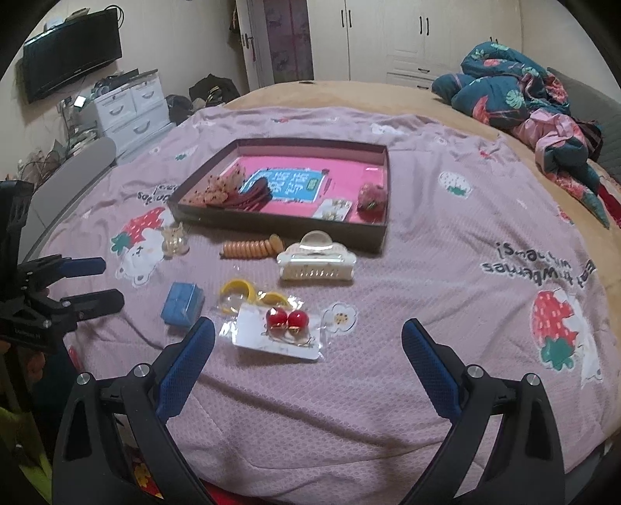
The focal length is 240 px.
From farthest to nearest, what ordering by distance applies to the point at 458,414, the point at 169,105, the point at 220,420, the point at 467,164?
the point at 169,105
the point at 467,164
the point at 220,420
the point at 458,414

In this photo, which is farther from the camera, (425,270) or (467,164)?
(467,164)

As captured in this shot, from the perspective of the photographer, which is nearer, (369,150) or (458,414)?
(458,414)

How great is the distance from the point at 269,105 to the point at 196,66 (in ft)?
5.833

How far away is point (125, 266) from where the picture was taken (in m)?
0.262

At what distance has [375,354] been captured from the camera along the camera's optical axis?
17.8 cm

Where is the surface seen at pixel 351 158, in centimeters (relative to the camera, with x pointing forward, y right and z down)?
(40.8, 8.0, -17.7)

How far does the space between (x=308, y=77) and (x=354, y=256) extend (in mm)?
3629

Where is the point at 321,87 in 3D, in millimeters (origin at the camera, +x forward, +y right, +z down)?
(1114, 75, -956)

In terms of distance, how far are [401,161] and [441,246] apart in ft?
0.690

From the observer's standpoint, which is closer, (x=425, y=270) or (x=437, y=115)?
(x=425, y=270)

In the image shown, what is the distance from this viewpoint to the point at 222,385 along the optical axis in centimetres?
16.5

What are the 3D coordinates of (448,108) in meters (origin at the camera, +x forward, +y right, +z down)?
(0.853, 0.689, -0.722)

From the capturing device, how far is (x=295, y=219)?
0.838ft

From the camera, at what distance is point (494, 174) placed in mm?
353

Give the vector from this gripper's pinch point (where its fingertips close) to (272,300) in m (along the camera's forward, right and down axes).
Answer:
(0.085, -0.034, 0.005)

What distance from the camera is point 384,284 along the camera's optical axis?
22.6 centimetres

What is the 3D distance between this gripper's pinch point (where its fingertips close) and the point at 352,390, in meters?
0.079

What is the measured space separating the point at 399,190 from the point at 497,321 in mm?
232

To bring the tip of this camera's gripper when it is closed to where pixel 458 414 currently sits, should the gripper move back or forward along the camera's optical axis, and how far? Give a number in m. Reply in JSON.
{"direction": "back", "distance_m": 0.077}

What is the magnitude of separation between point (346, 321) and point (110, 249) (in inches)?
14.51

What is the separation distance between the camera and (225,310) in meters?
0.212

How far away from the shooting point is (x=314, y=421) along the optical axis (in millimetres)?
140

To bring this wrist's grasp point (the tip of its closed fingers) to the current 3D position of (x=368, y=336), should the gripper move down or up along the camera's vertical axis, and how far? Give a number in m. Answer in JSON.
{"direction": "down", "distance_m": 0.033}

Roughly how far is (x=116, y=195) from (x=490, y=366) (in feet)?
2.293

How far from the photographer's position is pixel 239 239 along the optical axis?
0.952 feet

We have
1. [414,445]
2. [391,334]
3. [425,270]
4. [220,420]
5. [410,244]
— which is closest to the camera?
[414,445]
